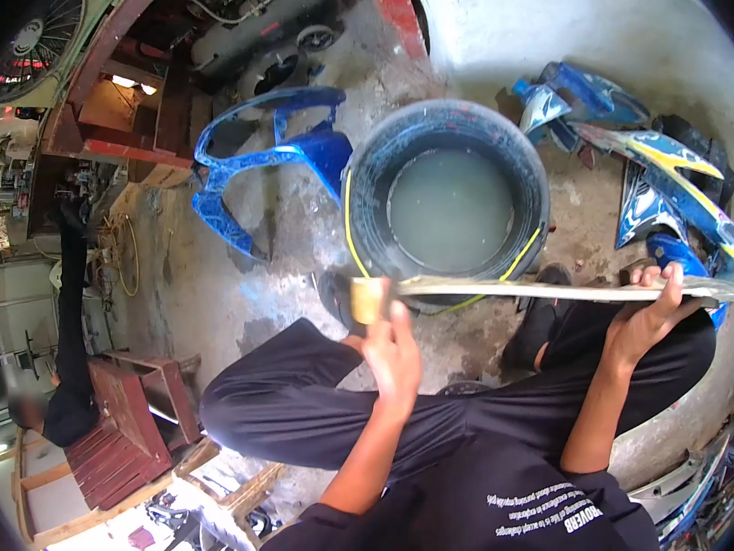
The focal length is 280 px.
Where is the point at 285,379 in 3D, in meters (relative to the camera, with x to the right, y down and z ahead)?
(-0.132, 0.167, 0.420)

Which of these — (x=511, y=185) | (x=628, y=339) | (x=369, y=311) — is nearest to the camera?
(x=628, y=339)

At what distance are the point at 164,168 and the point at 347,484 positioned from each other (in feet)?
3.205

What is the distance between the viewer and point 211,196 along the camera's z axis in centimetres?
59.0

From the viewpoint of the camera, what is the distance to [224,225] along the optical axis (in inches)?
26.38

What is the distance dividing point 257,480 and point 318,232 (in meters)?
0.785

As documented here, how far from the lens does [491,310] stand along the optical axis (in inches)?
24.94

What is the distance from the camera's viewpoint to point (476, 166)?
0.515 metres

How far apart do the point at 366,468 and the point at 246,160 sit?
57.0 centimetres

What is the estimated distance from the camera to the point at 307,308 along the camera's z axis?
2.716 ft

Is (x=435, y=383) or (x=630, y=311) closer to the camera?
(x=630, y=311)

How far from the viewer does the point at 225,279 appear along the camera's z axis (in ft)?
3.104

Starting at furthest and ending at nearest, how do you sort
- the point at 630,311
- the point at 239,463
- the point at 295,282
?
1. the point at 239,463
2. the point at 295,282
3. the point at 630,311

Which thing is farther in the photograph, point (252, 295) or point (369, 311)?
point (252, 295)

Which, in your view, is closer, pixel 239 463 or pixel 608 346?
pixel 608 346

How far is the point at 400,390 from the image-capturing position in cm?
31.9

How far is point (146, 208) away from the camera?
3.799 feet

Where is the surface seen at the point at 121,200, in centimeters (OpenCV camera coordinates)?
(-161.9, -51.2, 128.7)

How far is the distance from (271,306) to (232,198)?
16.88 inches

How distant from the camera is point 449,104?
374 millimetres

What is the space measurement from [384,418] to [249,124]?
0.977 meters

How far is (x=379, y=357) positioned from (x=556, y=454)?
0.311 m

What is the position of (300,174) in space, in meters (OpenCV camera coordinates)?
(-0.198, -0.300, 0.781)
